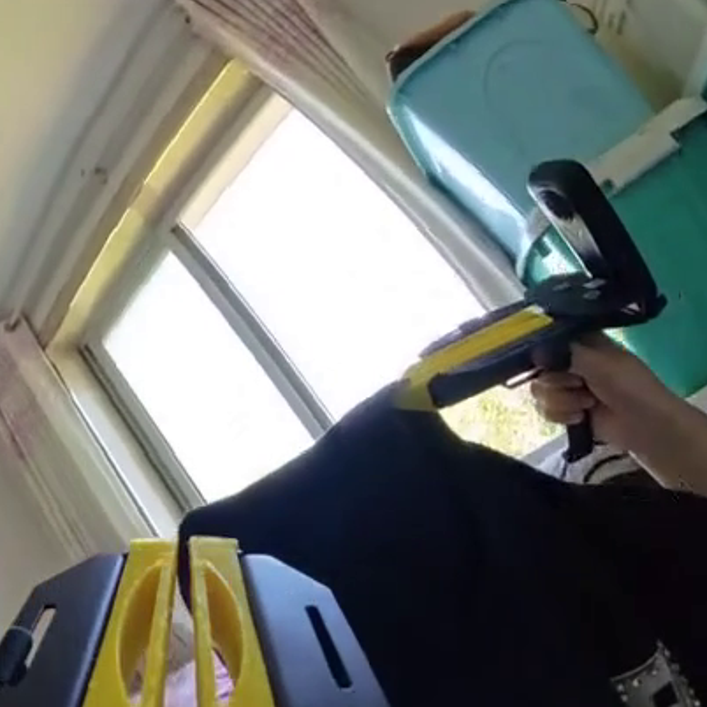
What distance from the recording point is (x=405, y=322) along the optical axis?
5.886 ft

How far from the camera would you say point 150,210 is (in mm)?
2076

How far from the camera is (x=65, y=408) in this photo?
2056mm

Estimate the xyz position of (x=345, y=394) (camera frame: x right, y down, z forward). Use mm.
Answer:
(-28, 151, 1870)

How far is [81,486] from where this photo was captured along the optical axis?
1991 millimetres

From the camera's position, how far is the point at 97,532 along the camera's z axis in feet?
6.459

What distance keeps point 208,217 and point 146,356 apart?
715 mm

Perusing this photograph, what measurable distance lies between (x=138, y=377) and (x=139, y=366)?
57 mm

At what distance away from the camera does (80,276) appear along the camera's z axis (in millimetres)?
2057

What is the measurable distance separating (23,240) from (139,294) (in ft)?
1.986

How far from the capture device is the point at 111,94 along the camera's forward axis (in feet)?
5.847

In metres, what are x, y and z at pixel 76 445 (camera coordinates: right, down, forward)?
(-1.261, 0.377, 2.005)

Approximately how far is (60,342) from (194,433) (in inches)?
34.07

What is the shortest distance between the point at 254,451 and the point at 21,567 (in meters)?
1.422

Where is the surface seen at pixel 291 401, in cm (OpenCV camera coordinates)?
(-23.5, 18.2, 190.1)

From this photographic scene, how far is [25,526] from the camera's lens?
2.117 metres

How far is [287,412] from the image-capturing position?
194.7 cm

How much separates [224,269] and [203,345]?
1.105ft
